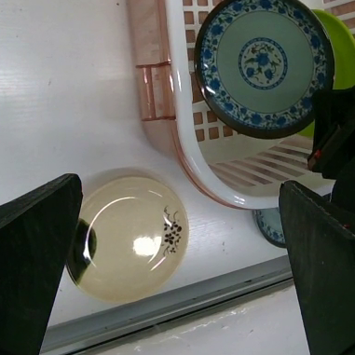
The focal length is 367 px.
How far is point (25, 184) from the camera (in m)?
0.388
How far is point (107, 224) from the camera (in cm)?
42.8
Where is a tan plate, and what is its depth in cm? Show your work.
Location: (132, 237)
Edges: (113, 303), (148, 175)
Span in the image = sqrt((148 - 113)^2 + (303 - 175)^2) = 133 px
Real span: about 15.6 cm
Depth = focal length * real span / span in the image = 367 * 15.6 / 133 = 43.0 cm
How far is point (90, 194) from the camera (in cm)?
41.9
